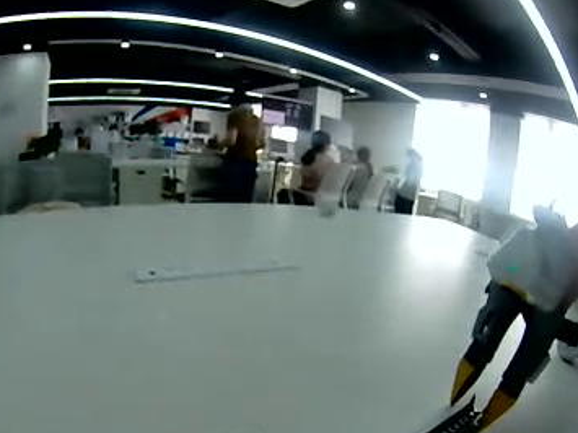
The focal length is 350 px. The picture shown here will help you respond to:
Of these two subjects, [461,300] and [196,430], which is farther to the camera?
[461,300]

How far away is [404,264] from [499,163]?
4741 mm

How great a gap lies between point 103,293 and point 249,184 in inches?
112.10

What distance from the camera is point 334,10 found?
3.798 m

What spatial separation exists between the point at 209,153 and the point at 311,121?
4.498 ft

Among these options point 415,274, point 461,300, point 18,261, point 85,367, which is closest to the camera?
point 85,367

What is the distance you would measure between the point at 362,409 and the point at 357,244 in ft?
2.032

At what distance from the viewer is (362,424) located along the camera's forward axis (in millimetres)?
253

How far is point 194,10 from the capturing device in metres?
3.735

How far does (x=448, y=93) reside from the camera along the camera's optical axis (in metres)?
5.176

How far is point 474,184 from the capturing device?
4.820 metres

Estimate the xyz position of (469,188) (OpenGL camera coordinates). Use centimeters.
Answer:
(283.2, 57.2, -488.7)

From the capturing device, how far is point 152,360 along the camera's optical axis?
11.48 inches

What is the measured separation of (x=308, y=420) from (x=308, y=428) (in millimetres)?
10

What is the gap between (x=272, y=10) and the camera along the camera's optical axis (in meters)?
3.887

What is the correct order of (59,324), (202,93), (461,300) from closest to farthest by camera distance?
(59,324)
(461,300)
(202,93)

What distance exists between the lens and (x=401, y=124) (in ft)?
19.568

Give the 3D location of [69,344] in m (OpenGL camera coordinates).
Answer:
(-0.224, -0.125, -0.284)

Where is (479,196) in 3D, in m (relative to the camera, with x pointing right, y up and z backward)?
(2.922, 0.452, -4.727)

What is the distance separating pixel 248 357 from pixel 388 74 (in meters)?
6.105

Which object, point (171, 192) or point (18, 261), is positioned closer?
point (18, 261)

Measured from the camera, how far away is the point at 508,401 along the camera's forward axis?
24.3 cm

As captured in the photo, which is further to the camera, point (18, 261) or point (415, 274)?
point (415, 274)
